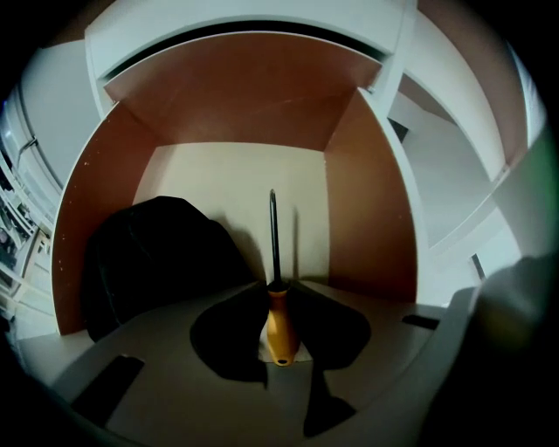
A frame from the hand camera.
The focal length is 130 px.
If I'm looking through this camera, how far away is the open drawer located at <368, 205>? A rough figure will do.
3 inches.
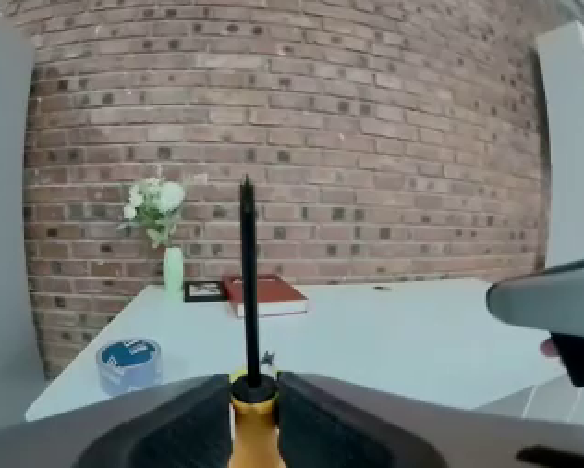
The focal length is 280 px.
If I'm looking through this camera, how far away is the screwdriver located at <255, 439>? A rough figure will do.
4 inches.
